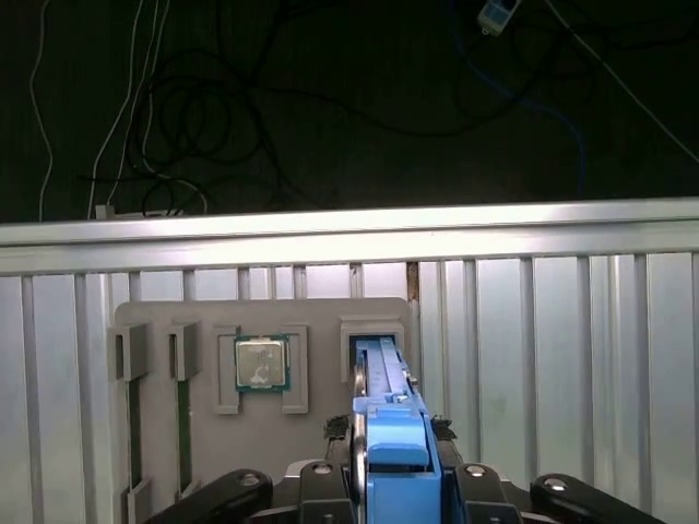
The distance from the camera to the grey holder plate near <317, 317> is 30 centimetres.
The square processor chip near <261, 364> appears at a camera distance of 29 centimetres.
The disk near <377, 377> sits 18 centimetres from the camera.
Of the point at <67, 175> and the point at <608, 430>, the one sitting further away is the point at <67, 175>.
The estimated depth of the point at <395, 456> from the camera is 12 centimetres.
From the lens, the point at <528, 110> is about 112 centimetres away.
